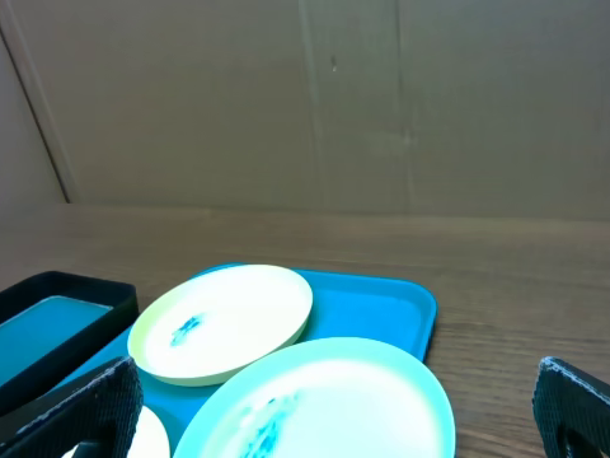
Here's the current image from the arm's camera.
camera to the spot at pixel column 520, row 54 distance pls 47.6 cm.
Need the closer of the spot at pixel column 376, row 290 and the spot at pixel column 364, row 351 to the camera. The spot at pixel column 364, row 351.
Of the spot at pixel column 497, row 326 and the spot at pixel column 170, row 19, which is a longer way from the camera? The spot at pixel column 170, row 19.
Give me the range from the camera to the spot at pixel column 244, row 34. 63.4 cm.
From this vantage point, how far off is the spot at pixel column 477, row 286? 42.8 cm.
